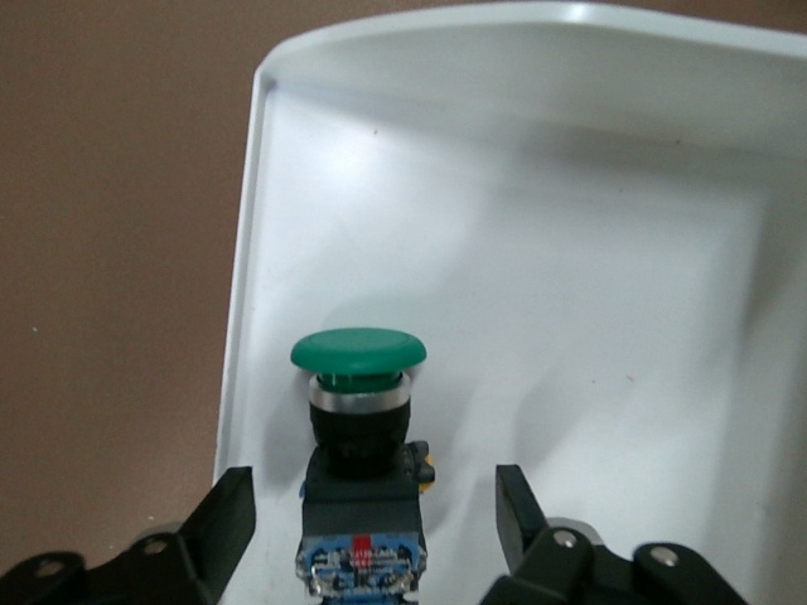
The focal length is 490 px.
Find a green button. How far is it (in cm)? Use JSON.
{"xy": [354, 359], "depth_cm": 13.5}
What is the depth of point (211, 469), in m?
0.25
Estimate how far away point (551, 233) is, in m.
0.17
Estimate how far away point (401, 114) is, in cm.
16.7
